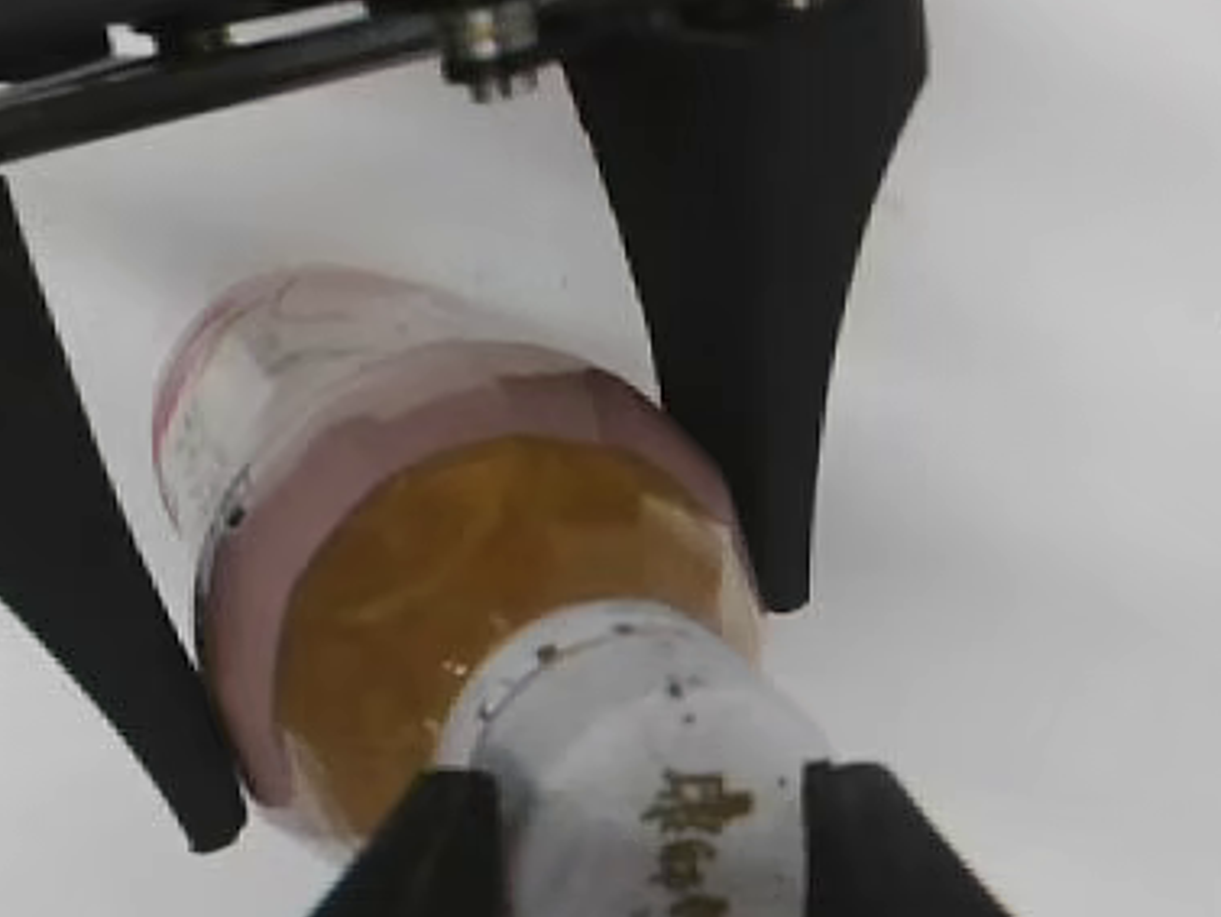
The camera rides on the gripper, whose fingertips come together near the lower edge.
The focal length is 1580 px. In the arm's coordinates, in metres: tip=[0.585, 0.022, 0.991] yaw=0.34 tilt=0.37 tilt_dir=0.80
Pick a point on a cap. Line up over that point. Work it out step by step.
Cap: at (652, 840)
Where the gripper would land: (664, 892)
Offset right in the image ≈ -0.001 m
Offset up in the image ≈ 0.005 m
Image right, in the arm's axes = (cos(yaw), sin(yaw)) = (cos(0.34), sin(0.34)) = (0.943, 0.333)
Image up, in the arm's axes = (-sin(yaw), cos(yaw)) = (-0.333, 0.943)
Move = offset right × image right + offset up × image up = -0.001 × (0.943, 0.333) + 0.005 × (-0.333, 0.943) = (-0.003, 0.004) m
Goal = tip + move = (0.585, 0.022) + (-0.003, 0.004) = (0.582, 0.026) m
Length of the move = √((-0.003)² + 0.004²) = 0.005 m
Lined up before moving (within 0.02 m)? 0.005 < 0.02, so yes
